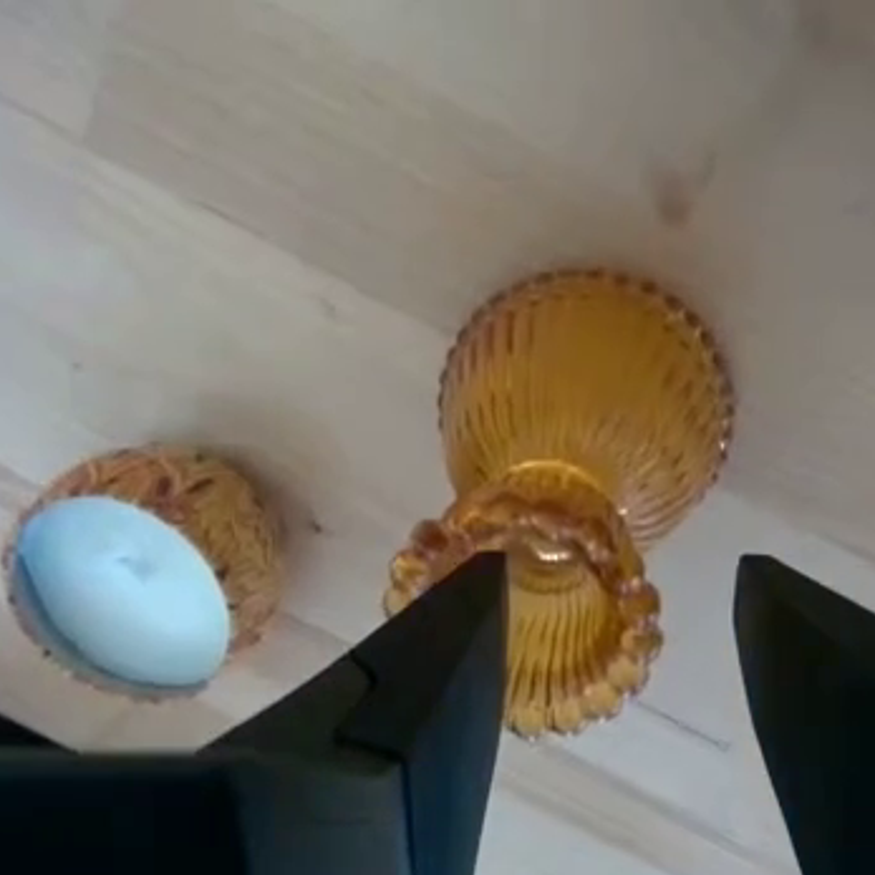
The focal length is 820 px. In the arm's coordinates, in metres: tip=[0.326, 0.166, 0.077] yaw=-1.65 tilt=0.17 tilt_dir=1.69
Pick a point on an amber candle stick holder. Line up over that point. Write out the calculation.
Amber candle stick holder: at (583, 382)
Where the gripper would land: (642, 539)
Offset right in the image ≈ -0.015 m
Offset up in the image ≈ 0.012 m
Image right, in the arm's axes = (cos(yaw), sin(yaw)) = (cos(-1.65), sin(-1.65)) = (-0.079, -0.997)
Image up, in the arm's axes = (-sin(yaw), cos(yaw)) = (0.997, -0.079)
Move = offset right × image right + offset up × image up = -0.015 × (-0.079, -0.997) + 0.012 × (0.997, -0.079) = (0.013, 0.014) m
Goal = tip + move = (0.326, 0.166) + (0.013, 0.014) = (0.339, 0.180) m
Distance to move = √(0.013² + 0.014²) = 0.019 m
Lined up to begin with (within 0.02 m)? 0.019 < 0.02, so yes
